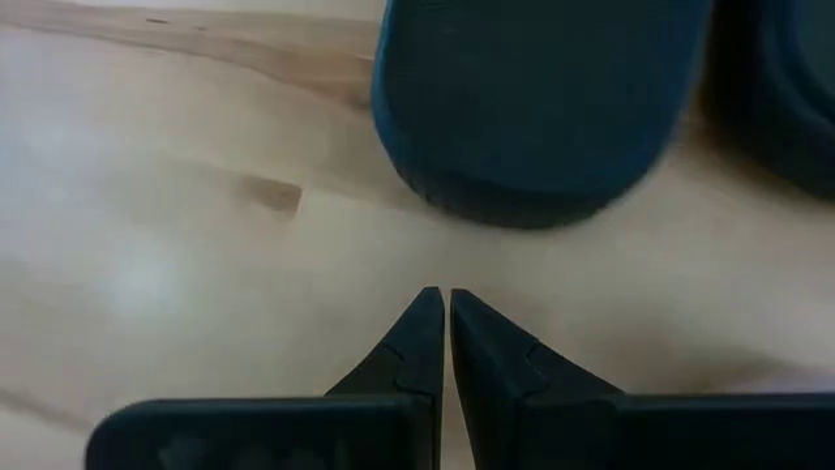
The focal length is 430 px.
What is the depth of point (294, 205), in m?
0.13
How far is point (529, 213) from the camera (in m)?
0.11
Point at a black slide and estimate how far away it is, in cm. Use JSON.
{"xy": [529, 93], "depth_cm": 9.9}
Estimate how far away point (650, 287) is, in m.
0.12
